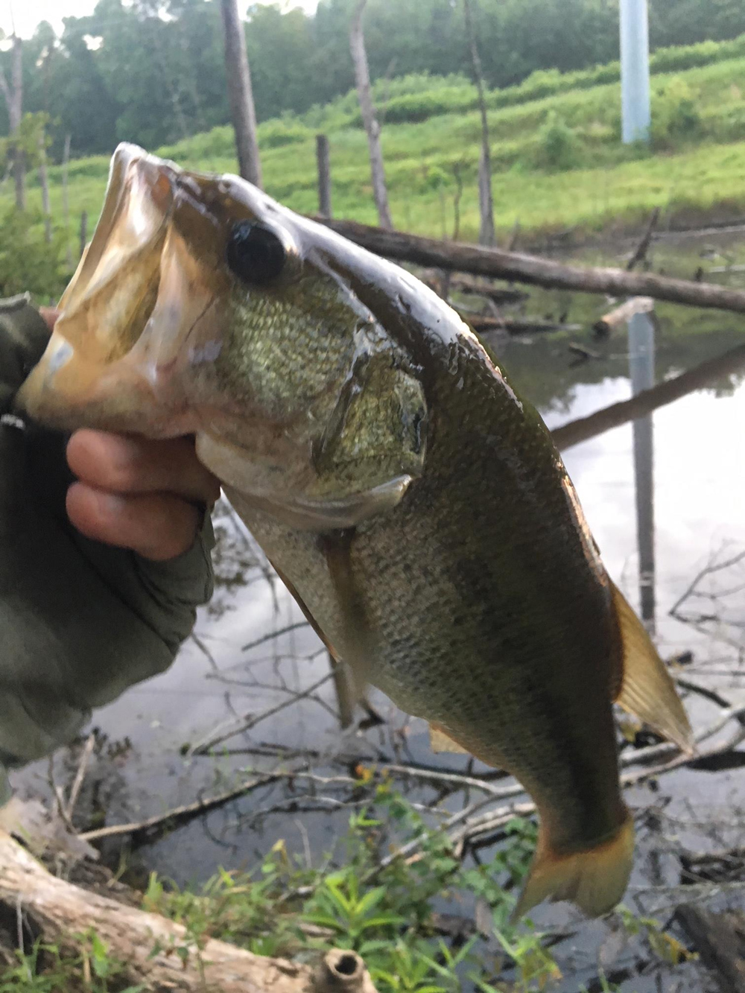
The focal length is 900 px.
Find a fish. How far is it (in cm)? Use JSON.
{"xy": [371, 483], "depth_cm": 33.2}
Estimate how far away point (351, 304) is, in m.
0.334
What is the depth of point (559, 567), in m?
0.366
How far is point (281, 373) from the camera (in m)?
0.328
